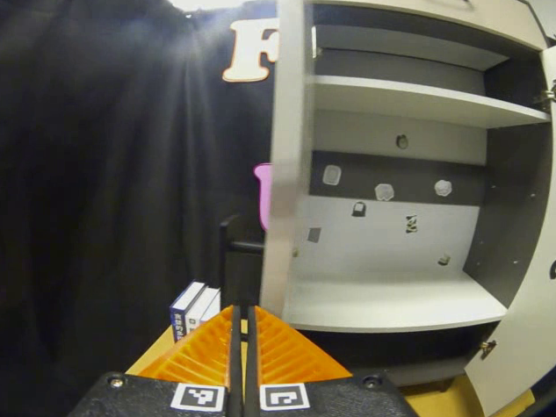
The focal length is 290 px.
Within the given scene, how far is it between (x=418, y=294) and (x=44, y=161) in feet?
3.26

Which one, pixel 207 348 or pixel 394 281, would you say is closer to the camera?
pixel 207 348

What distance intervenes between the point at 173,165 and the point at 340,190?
1.987ft

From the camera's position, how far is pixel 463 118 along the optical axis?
0.47 m

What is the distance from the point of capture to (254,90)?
87.5 cm

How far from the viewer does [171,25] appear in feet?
2.73

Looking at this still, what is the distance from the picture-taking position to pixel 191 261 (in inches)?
40.69

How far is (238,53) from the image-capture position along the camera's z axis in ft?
2.77

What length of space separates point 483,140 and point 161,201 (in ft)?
3.37

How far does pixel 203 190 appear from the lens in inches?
38.00

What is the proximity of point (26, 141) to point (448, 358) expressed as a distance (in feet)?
3.84

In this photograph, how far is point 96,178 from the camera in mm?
710

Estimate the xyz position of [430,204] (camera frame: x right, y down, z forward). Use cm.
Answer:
(38.1, -0.4, 62.7)

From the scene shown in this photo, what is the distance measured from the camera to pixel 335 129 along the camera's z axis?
2.106ft

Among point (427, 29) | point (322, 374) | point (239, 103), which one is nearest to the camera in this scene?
point (322, 374)

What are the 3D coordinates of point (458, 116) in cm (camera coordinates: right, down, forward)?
(37.8, -20.1, 46.3)

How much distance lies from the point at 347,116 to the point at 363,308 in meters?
0.49

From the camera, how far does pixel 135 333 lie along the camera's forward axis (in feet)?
2.89

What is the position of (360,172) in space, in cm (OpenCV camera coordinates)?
(20.0, -9.5, 65.2)

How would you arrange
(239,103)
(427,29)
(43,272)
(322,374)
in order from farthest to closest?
1. (239,103)
2. (43,272)
3. (427,29)
4. (322,374)

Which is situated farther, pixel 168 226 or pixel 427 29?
pixel 168 226

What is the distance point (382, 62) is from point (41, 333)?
1268 millimetres

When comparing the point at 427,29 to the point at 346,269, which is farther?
the point at 346,269
